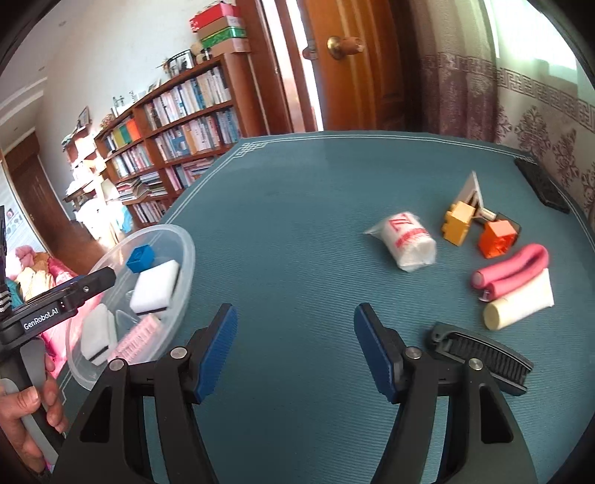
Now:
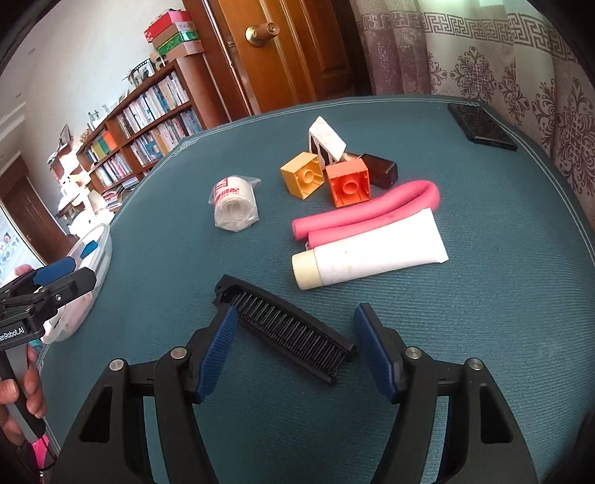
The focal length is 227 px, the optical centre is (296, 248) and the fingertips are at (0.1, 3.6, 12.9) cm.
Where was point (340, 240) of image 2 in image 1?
[514, 291]
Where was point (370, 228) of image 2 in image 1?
[523, 281]
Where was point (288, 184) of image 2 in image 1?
[446, 230]
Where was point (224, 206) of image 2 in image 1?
[421, 248]
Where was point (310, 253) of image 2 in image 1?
[504, 301]
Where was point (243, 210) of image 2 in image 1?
[429, 252]
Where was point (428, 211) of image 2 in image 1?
[546, 270]
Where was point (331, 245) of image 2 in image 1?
[512, 295]
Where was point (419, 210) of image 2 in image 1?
[542, 269]
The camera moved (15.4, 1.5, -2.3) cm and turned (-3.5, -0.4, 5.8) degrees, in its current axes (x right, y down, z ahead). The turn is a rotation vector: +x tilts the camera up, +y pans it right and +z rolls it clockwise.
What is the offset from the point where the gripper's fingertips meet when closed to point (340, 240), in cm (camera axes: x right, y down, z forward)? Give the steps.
Match in image 1: (514, 291)
Lens distortion: too large to triangulate
Estimated depth ≈ 13.9 cm
Right of the camera = (x − centre x) × depth ÷ focal length = (340 − 296) × 13.9 ÷ 227 = 2.7 cm
Down from the camera = (y − centre y) × depth ÷ focal length = (240 − 248) × 13.9 ÷ 227 = -0.5 cm
From the fingertips = (right, down, depth) − fingertips = (2.7, -0.5, 13.9) − (0.1, 3.6, 12.9) = (2.6, -4.1, 1.0) cm
Between the fingers? no
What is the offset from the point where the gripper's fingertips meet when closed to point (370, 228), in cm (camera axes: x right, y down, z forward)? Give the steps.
Match in image 1: (523, 281)
Lens distortion: too large to triangulate
Estimated depth ≈ 14.2 cm
Right of the camera ≈ 4.8 cm
Down from the camera ≈ -1.3 cm
From the fingertips = (right, down, depth) − fingertips = (4.8, -1.3, 14.2) − (0.1, 3.6, 12.9) = (4.7, -4.9, 1.3) cm
Between the fingers? no
